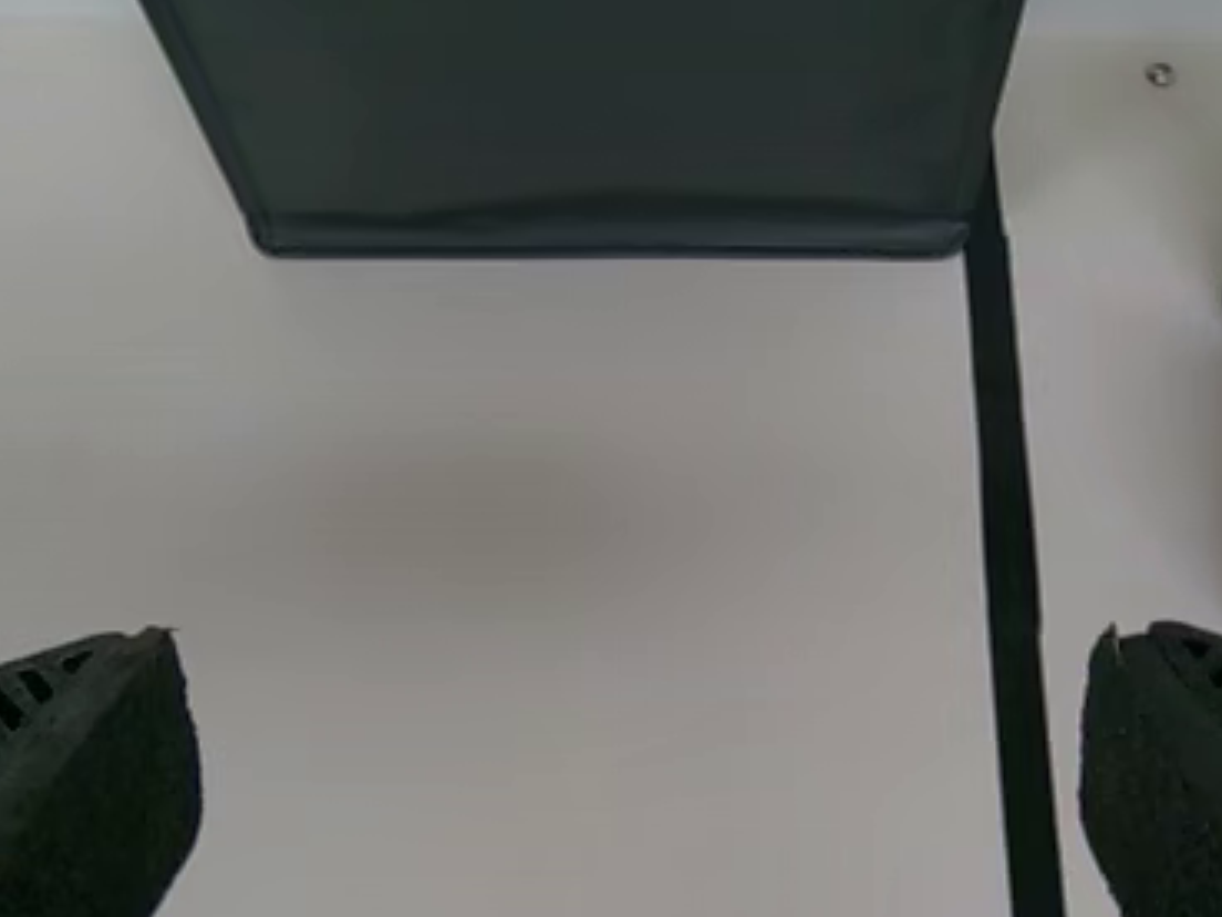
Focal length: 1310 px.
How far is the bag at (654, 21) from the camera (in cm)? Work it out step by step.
True span: about 28.5 cm
Edges: (151, 21), (1017, 21)
Span in the image = 1017 - 151 = 866 px
Distance from the camera = focal length * true span / span in the image = 1310 * 28.5 / 866 = 43.1 cm
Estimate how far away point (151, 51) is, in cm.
57.8
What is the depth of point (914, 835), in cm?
43.6
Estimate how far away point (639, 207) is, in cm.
51.1
